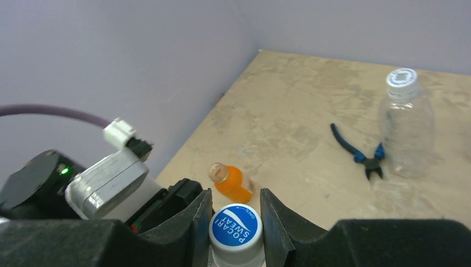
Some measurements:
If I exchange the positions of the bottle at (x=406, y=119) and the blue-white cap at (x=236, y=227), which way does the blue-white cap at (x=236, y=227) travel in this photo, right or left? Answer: right
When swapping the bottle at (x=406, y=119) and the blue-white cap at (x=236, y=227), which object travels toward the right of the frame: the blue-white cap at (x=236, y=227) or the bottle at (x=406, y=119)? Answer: the blue-white cap
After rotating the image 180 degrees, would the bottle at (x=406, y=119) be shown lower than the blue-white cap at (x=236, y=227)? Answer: yes
